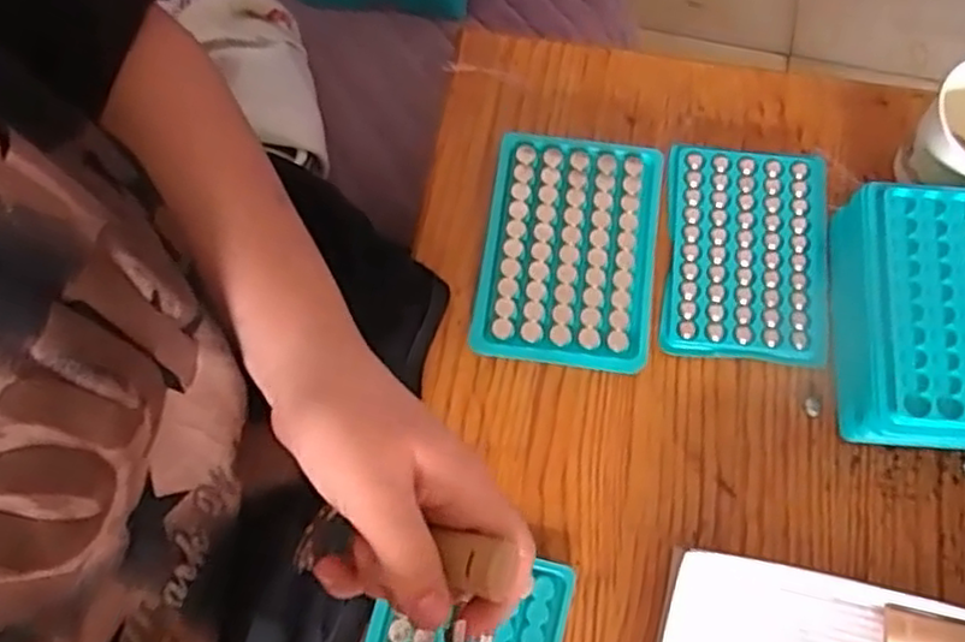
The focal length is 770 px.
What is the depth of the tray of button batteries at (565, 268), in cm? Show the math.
Edges: (584, 140), (555, 365)
Real size: about 13.0 cm
Size in the image = sqrt((584 - 555)^2 + (365 - 140)^2) = 227 px
Depth = focal length * real size / size in the image = 770 * 13.0 / 227 = 44.1 cm
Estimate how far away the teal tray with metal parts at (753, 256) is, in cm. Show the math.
Edges: (742, 150), (742, 358)
Real size: about 12.1 cm
Size in the image = 358 - 150 = 208 px
Depth = focal length * real size / size in the image = 770 * 12.1 / 208 = 44.8 cm
